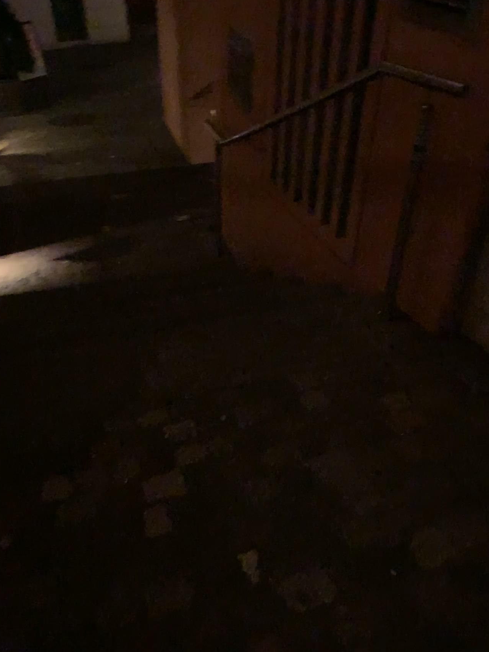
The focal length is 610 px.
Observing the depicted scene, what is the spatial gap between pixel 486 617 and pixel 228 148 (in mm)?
2644

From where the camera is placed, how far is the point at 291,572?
1.39 m

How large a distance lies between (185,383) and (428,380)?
798mm

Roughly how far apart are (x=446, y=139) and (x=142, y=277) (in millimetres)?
2231

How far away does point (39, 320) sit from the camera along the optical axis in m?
2.82

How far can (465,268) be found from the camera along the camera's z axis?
209 centimetres

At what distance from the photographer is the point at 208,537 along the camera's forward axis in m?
1.48

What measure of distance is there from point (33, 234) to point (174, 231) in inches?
40.6

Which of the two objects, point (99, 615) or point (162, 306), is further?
point (162, 306)

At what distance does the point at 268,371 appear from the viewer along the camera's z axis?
80.7 inches

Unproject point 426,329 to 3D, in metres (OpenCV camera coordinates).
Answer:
(0.66, 0.01, 2.20)

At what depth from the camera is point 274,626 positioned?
1281 mm

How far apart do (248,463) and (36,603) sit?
2.07 feet

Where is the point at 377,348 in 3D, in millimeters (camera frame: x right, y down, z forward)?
(470, 81, 2153)

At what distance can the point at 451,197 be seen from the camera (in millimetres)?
1960

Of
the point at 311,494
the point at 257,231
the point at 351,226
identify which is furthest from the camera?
the point at 257,231

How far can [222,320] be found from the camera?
236 cm

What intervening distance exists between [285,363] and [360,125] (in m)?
0.96

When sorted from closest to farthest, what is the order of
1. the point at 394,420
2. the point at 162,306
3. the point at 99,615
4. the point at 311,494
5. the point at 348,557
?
the point at 99,615 < the point at 348,557 < the point at 311,494 < the point at 394,420 < the point at 162,306

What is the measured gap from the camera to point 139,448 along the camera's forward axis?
5.77 ft

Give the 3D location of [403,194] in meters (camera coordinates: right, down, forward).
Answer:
(0.56, -0.46, 2.14)

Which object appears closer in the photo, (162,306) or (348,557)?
(348,557)
